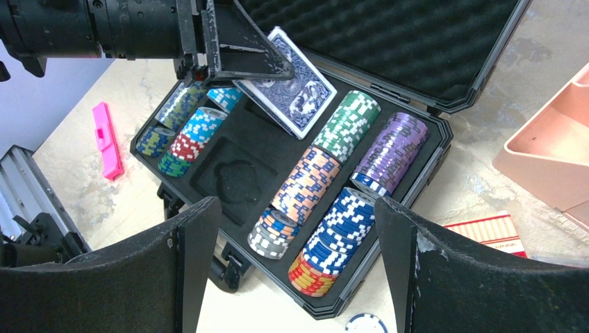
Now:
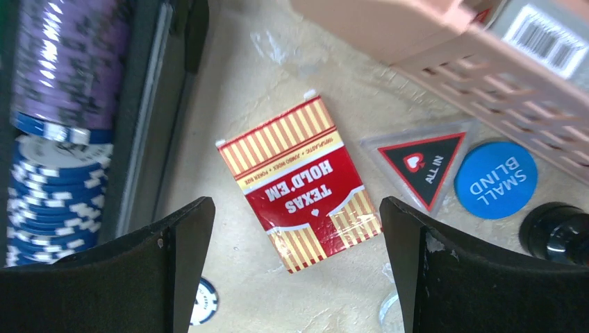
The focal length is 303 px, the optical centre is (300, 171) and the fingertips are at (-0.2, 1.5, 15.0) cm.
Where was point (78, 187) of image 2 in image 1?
[368, 216]
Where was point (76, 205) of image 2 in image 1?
[362, 225]
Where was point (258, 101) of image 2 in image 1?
[459, 211]
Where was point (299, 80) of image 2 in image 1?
[490, 206]
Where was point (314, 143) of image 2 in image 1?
[501, 243]
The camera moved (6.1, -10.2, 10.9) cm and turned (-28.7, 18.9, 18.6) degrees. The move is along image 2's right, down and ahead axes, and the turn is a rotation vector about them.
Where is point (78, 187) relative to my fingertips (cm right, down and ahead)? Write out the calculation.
Same point in image 1: (368, 216)
Lens distortion: small
Corrected for the turn = (368, 216) rotated by (28.7, -18.9, -18.6) degrees = (253, 52)
Disparity in x = 253 - 78 = 175 px
Pixels from centre = 253 - 300 = -47 px
Depth = (focal length · move right - pixels from centre · move ahead) / disparity = (303 · 6.1 - (-47) · 10.9) / 175 = (1848.3 - (-512.3)) / 175 = 2360.6 / 175 = 13.5 cm
Right of the camera = (x - centre x) · depth / focal length = (78 - 300) · 13.5 / 303 = -9.9 cm
Down from the camera = (y - centre y) · depth / focal length = (187 - 171) · 13.5 / 303 = 0.7 cm
Offset = (right, down, depth) - fingertips = (-9.9, 0.7, 13.5) - (-0.2, 1.5, 15.0) = (-9.7, -0.8, -1.5) cm
Would closing now pinch that exact spot? no
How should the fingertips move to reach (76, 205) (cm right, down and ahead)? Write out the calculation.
Same point in image 1: (362, 225)
Lens distortion: small
Corrected for the turn = (362, 225) rotated by (28.7, -18.9, -18.6) degrees = (250, 64)
Disparity in x = 250 - 76 = 174 px
Pixels from centre = 250 - 300 = -50 px
Depth = (focal length · move right - pixels from centre · move ahead) / disparity = (303 · 6.1 - (-50) · 10.9) / 174 = (1848.3 - (-545)) / 174 = 2393.3 / 174 = 13.8 cm
Right of the camera = (x - centre x) · depth / focal length = (76 - 300) · 13.8 / 303 = -10.2 cm
Down from the camera = (y - centre y) · depth / focal length = (205 - 171) · 13.8 / 303 = 1.5 cm
Offset = (right, down, depth) - fingertips = (-10.2, 1.5, 13.8) - (-0.2, 1.5, 15.0) = (-10.0, 0.0, -1.2) cm
Would closing now pinch that exact spot? no
